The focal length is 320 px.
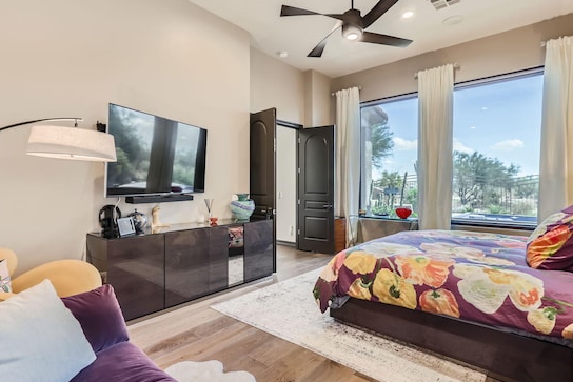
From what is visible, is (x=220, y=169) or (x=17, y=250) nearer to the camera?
(x=17, y=250)

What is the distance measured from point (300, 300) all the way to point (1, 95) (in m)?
3.19

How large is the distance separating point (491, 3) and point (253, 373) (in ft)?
15.3

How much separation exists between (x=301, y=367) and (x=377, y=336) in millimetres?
759

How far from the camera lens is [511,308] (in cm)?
188

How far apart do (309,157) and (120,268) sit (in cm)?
386

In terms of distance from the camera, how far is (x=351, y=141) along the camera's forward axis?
5868 millimetres

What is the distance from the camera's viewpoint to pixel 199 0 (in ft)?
12.3

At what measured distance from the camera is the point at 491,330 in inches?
80.1

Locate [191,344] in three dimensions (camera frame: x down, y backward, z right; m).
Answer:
(1.20, -2.49, -0.75)

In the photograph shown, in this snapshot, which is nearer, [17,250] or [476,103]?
[17,250]

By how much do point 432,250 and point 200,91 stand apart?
3.17m

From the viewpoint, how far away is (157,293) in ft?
9.91

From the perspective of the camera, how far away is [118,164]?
2.93 meters

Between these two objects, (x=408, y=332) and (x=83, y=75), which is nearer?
(x=408, y=332)

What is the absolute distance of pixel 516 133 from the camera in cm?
448

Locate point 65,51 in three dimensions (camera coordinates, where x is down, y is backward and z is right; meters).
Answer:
(-1.25, -2.83, -1.97)

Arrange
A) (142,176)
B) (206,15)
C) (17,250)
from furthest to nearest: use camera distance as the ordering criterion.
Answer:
(206,15) > (142,176) > (17,250)

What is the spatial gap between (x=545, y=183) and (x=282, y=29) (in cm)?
401

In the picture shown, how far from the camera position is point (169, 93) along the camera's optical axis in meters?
3.62

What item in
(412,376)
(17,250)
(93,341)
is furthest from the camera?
(17,250)

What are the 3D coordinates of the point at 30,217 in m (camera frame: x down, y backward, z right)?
(0.22, -2.64, -2.13)

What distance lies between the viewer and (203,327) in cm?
278
